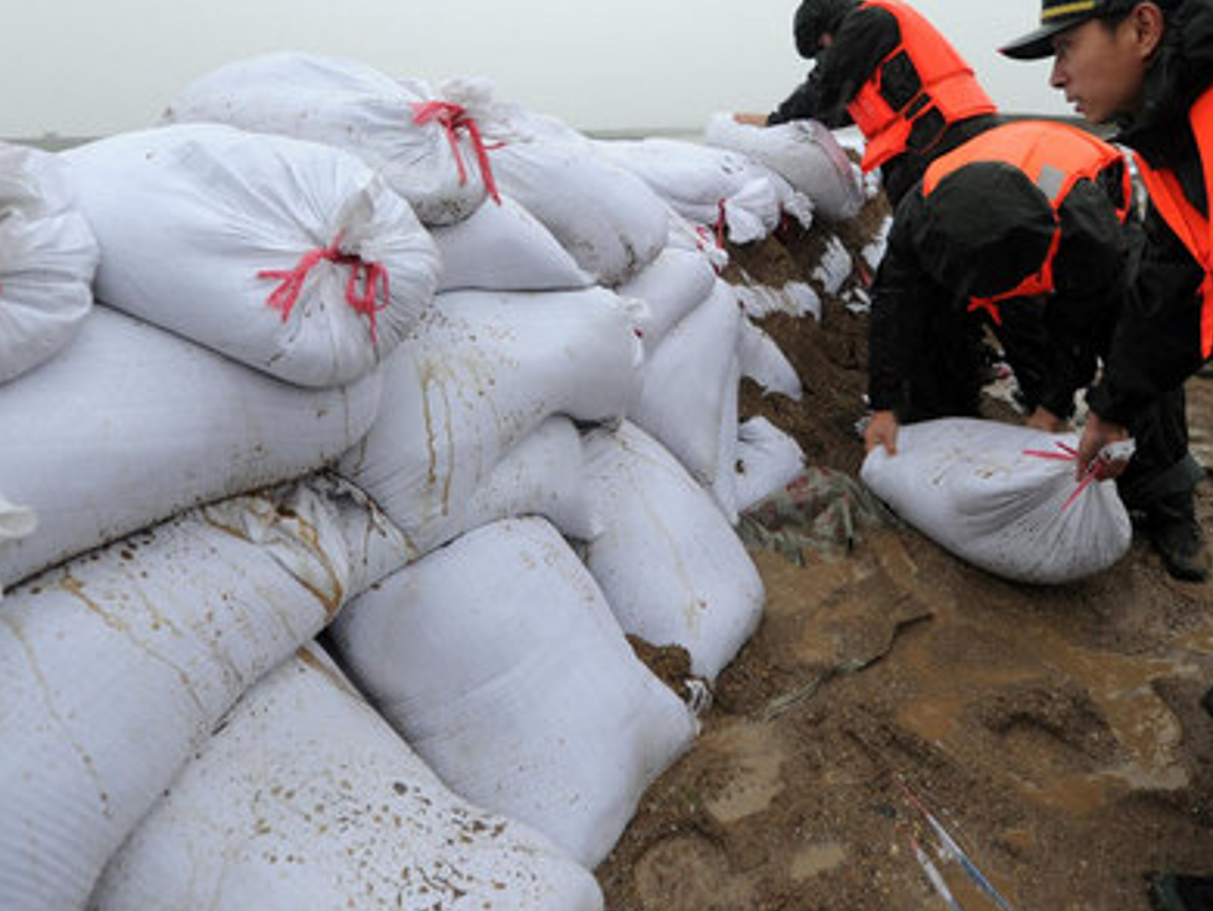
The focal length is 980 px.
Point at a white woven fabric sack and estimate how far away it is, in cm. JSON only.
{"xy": [113, 439], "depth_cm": 104.8}
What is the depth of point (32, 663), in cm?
96.3
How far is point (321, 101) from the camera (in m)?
1.460
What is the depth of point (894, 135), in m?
2.690
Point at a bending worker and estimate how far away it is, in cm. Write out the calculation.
Location: (1037, 303)
Endpoints: (943, 157), (1186, 579)
Size in pixels = √((1186 - 943)² + (579 - 157)²) = 487 px
True size ≈ 101.8 cm
Distance = focal length · true size / size in pixels = 980 · 101.8 / 487 = 204.9 cm
